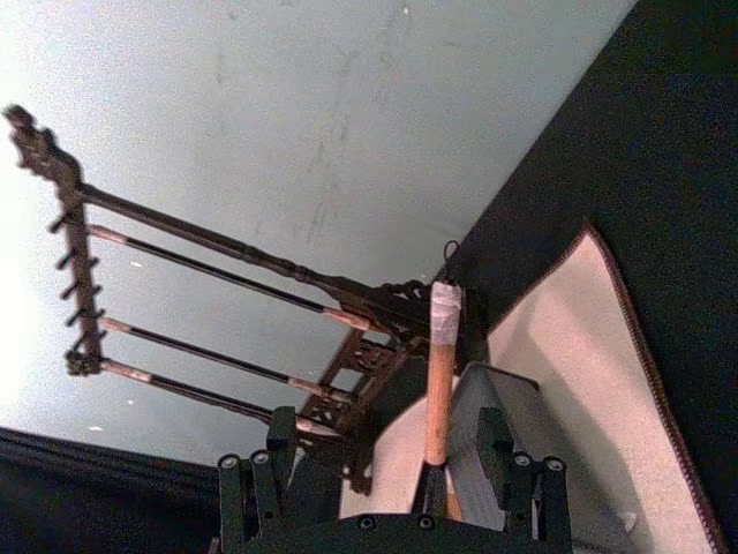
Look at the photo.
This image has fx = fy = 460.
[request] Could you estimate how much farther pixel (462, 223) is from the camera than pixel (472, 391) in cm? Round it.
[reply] 23
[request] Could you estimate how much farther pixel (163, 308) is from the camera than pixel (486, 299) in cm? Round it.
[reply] 26
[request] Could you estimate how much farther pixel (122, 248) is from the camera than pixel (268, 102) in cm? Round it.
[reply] 16
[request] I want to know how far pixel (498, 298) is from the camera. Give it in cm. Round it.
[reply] 39
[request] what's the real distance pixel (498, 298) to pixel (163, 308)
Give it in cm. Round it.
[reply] 50
